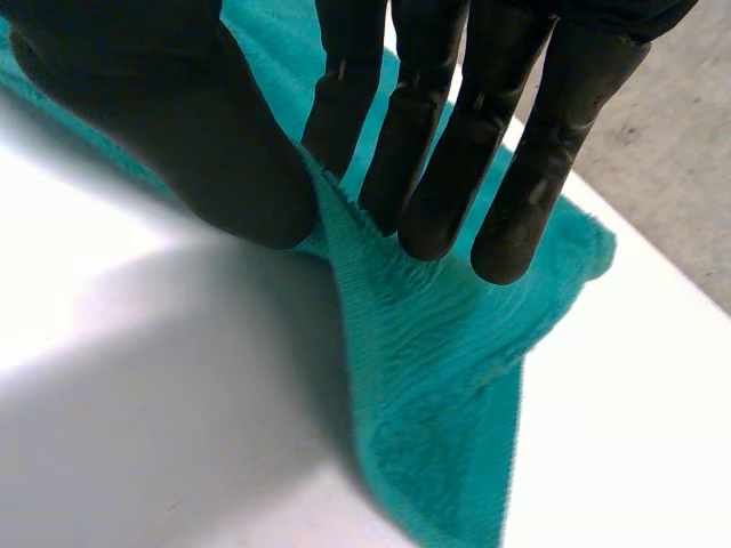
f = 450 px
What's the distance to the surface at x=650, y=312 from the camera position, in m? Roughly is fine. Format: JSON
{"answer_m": 0.43}
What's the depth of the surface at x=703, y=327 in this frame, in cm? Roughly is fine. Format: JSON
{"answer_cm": 47}
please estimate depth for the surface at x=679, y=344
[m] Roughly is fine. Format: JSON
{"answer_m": 0.42}
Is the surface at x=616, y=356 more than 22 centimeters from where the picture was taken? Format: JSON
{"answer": true}
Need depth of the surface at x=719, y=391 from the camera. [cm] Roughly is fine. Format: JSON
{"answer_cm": 40}
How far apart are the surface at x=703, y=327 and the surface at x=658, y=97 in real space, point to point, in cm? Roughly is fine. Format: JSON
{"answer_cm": 27}
